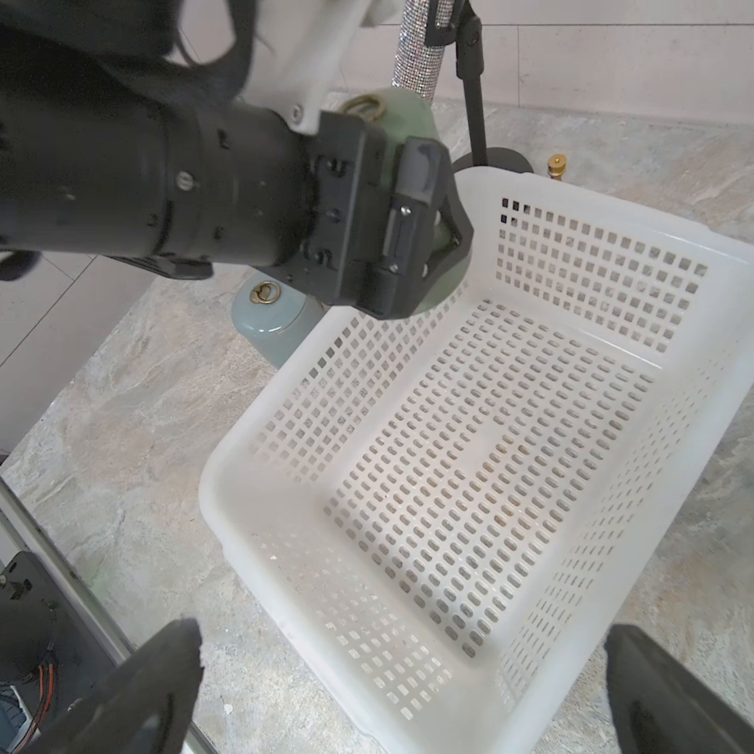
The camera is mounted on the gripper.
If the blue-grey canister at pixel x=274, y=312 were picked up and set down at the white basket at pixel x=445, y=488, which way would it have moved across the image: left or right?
right
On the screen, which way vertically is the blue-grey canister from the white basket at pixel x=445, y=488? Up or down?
up
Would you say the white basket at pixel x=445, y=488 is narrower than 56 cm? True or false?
True.
